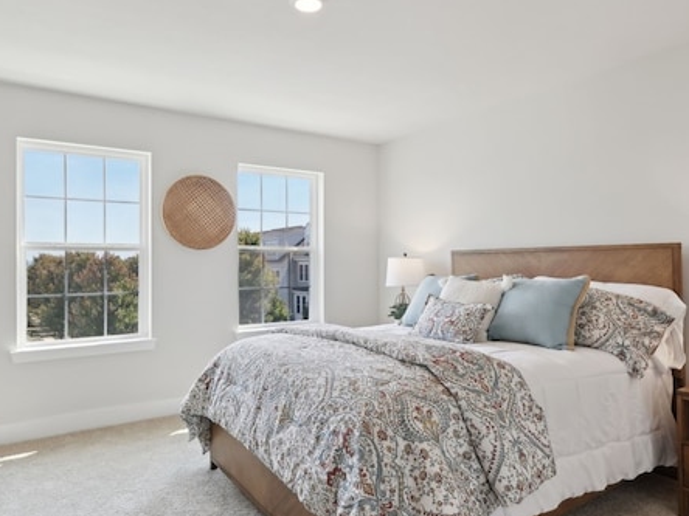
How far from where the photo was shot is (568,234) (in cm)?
346

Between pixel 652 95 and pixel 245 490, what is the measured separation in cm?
316

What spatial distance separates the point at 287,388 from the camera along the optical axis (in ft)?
6.76

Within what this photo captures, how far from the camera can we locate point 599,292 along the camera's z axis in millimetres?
2740

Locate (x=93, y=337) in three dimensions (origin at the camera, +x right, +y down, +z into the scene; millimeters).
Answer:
(-1878, 591, 3647)

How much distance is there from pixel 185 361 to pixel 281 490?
2.14 meters

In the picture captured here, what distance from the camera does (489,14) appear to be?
8.12ft

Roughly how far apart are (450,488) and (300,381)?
0.72 m

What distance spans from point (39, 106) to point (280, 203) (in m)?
2.03

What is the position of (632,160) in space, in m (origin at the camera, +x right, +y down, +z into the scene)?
(1.75, -0.60, 3.12)

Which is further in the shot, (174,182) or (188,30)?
(174,182)

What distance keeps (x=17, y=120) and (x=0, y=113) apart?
100 mm

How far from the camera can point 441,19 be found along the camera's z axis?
8.23ft

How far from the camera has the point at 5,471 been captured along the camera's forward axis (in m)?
2.75

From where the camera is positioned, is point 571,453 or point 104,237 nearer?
point 571,453

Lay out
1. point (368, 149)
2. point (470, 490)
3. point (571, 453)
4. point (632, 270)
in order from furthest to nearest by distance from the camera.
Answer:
point (368, 149)
point (632, 270)
point (571, 453)
point (470, 490)

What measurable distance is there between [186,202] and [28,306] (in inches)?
52.5

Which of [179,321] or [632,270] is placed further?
[179,321]

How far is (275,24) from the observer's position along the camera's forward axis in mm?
2509

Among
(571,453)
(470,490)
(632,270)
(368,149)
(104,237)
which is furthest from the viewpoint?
(368,149)

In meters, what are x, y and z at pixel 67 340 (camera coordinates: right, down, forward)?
(-2.01, 0.60, 3.53)

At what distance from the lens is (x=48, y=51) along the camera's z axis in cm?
277

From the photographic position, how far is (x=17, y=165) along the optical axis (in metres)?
3.32
